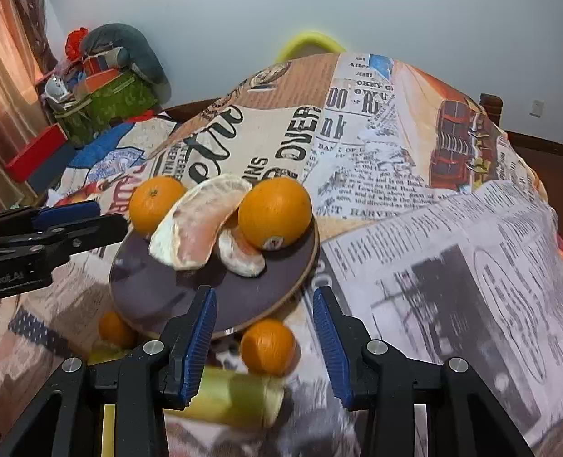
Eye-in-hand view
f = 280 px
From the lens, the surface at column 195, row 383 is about 0.07 m away.
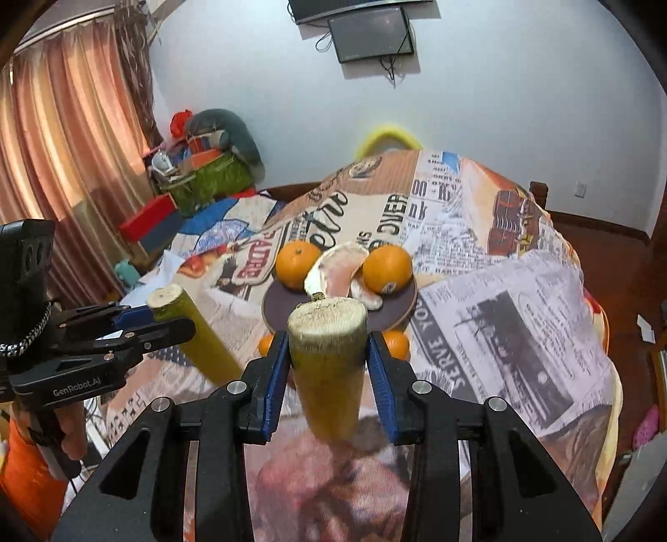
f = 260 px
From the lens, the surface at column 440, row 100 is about 1.01 m away.
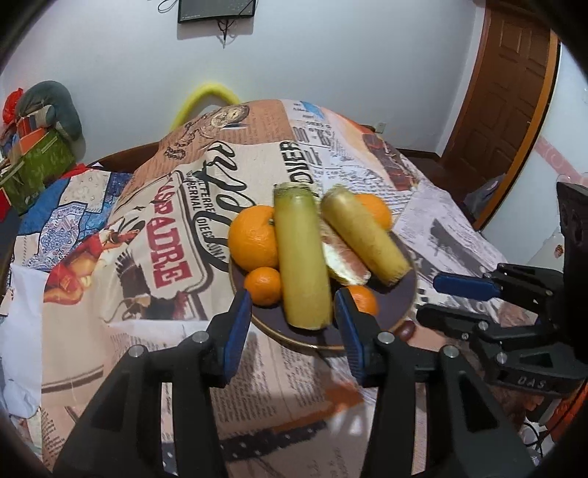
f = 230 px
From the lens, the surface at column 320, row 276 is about 0.16 m away.
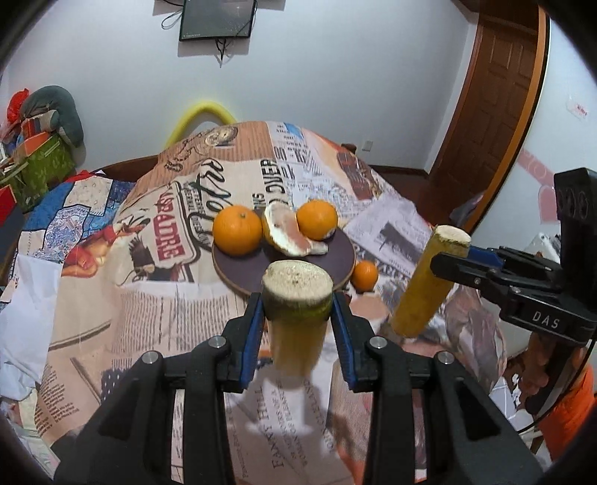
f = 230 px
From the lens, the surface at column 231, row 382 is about 0.06 m away.
